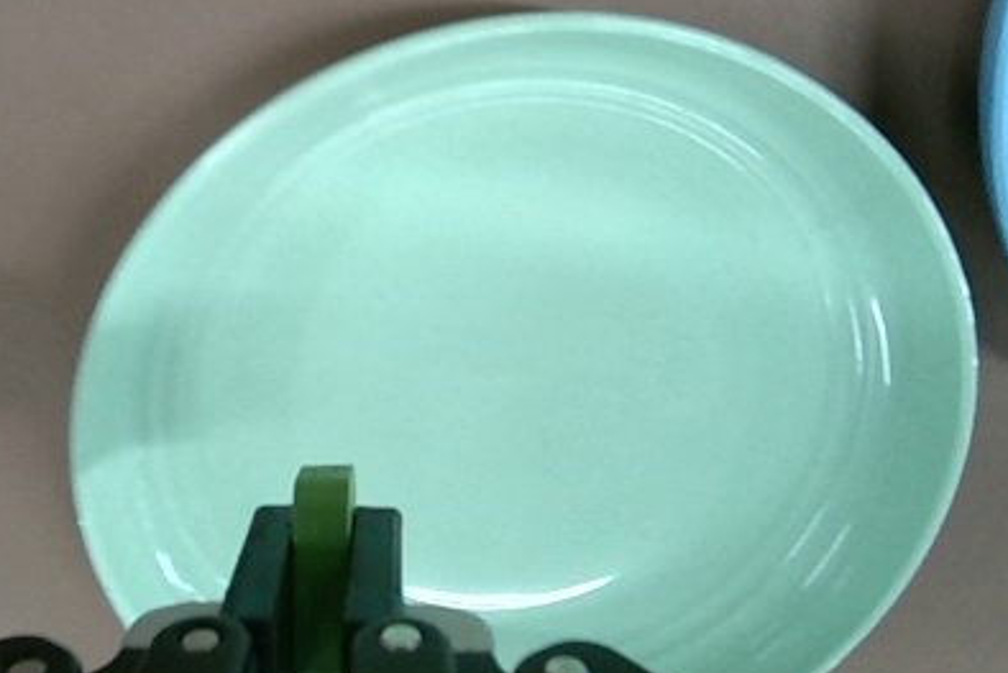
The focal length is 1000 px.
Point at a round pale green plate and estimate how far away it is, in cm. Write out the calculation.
Position in the image: (615, 300)
Opposite edges: (116, 272), (971, 418)
Size in pixels = √((971 - 116)² + (418 - 272)²) = 867 px
True size ≈ 18.8 cm
Distance = focal length · true size / size in pixels = 1000 · 18.8 / 867 = 21.7 cm
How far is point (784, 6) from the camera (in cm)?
21.2
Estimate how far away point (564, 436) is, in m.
0.24
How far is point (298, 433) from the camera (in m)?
0.23
